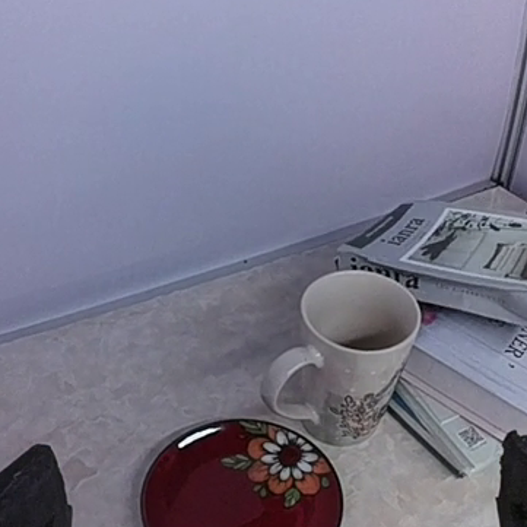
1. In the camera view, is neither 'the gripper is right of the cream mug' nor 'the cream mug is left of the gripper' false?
no
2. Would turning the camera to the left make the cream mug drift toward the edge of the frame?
yes
